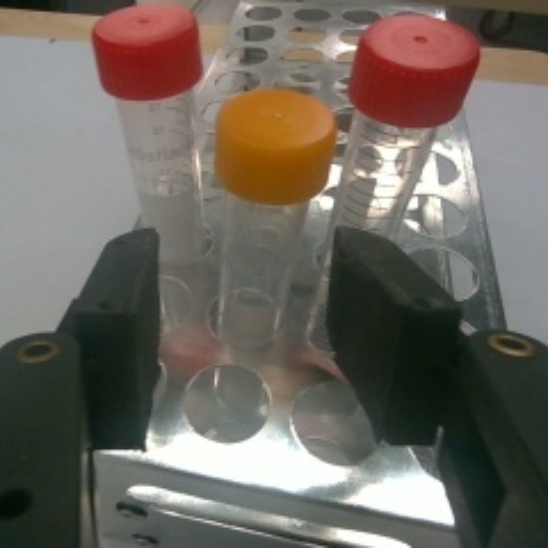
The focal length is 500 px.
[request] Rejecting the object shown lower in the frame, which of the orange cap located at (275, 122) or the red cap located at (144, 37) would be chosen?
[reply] The red cap.
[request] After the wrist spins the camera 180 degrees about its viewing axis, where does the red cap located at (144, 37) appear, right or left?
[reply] Right.
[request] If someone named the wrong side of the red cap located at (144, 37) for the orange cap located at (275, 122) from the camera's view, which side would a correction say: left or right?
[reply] Right.
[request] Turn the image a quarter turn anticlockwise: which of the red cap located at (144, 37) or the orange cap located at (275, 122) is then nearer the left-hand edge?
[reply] The red cap.
